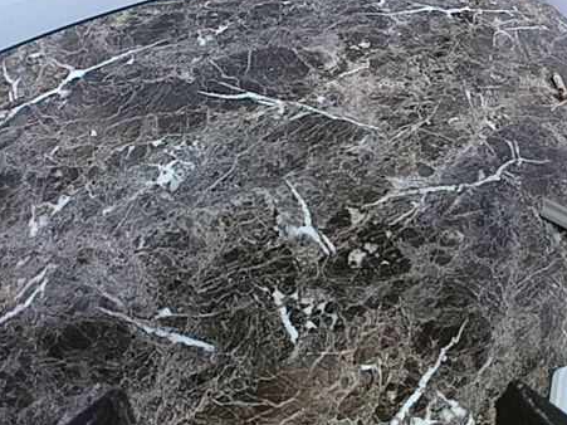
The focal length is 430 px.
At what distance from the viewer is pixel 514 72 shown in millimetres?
466

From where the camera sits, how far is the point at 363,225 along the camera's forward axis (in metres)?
0.332

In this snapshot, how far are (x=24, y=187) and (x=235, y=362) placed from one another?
221 mm

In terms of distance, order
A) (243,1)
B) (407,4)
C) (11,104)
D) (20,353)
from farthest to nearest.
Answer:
(407,4) → (243,1) → (11,104) → (20,353)

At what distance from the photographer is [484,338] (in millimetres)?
294

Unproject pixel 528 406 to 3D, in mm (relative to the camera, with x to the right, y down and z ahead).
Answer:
(53, 43, 77)

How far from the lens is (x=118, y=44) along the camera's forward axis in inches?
15.97

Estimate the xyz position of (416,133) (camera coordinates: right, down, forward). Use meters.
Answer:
(0.125, -0.073, 0.388)

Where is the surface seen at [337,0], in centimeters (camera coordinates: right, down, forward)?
(6.5, -26.1, 48.7)

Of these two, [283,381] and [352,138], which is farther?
[352,138]

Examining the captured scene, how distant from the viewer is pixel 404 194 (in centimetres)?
35.1

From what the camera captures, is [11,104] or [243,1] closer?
[11,104]

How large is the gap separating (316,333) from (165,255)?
0.392ft

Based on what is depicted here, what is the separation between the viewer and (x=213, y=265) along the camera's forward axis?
0.993 feet

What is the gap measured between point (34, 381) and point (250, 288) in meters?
0.167

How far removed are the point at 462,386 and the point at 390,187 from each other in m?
0.171

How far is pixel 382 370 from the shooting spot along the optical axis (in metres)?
0.277

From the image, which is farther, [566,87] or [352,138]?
[566,87]

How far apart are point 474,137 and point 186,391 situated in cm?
34.5

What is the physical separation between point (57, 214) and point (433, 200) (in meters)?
0.308

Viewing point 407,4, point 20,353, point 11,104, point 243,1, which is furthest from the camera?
point 407,4

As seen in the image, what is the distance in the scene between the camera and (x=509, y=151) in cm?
39.3

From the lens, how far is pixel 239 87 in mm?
392
